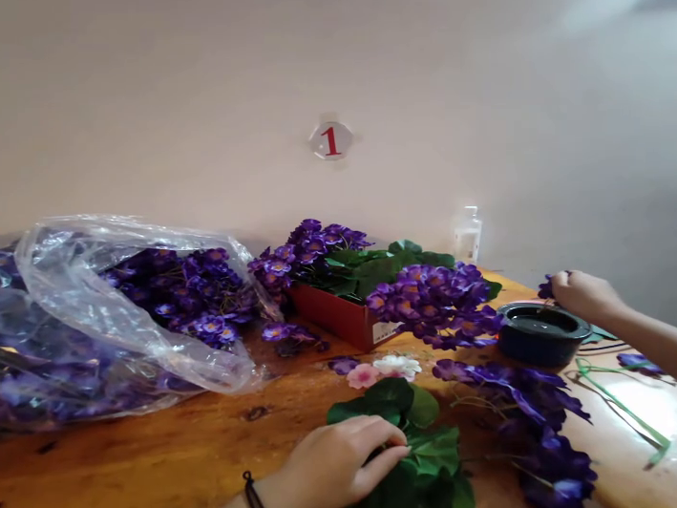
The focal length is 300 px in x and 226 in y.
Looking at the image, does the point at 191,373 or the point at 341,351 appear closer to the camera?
the point at 191,373

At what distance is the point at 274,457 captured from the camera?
30.1 centimetres

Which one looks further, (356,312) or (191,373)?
(356,312)

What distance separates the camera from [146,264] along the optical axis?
584 millimetres

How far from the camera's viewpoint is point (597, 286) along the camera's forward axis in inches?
14.73

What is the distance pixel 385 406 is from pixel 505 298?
465 mm

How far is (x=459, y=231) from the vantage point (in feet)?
2.76

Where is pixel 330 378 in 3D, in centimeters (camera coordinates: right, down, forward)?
(-1.3, 24.2, 42.6)

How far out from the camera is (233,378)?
1.140 feet

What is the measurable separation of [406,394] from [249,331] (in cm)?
32.3

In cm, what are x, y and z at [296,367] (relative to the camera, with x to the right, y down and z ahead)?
(-6.6, 23.6, 45.3)

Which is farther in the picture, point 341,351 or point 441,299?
point 341,351

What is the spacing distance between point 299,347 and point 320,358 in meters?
0.05

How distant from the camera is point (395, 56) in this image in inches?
26.73

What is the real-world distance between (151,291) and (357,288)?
0.41m

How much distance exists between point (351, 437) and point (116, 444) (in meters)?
0.30

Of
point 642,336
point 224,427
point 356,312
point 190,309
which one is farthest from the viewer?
point 190,309

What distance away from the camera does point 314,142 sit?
695 mm

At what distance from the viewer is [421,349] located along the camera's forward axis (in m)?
0.49

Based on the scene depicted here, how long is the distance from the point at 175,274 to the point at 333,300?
0.35m

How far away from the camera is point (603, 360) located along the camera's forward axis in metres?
0.44

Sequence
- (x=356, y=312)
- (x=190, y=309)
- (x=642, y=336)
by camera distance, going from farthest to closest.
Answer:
(x=190, y=309), (x=356, y=312), (x=642, y=336)

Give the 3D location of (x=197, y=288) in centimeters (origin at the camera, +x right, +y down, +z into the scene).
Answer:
(-28.8, 9.5, 59.3)
